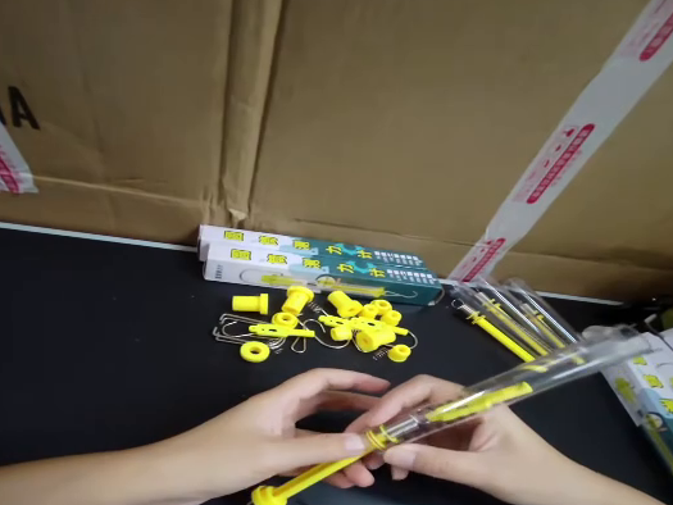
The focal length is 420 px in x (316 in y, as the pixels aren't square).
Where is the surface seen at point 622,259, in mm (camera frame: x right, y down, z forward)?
(309, 17, 492)

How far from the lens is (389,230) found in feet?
1.430

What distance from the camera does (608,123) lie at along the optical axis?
37.3cm

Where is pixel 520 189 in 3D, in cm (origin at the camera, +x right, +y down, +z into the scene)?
(15.7, -6.5, 40.8)

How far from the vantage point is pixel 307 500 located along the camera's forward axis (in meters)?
0.222

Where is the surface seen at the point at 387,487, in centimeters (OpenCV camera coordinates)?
(3.8, 21.6, 25.2)

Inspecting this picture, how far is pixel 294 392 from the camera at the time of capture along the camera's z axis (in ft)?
0.710

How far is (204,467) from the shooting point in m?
0.160

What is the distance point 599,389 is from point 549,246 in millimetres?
194

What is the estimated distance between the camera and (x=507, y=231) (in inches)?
17.39

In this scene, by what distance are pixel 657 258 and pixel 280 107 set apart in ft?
1.446

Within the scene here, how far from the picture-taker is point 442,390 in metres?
0.211

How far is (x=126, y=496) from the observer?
0.486ft

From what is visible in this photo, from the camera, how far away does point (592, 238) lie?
462mm
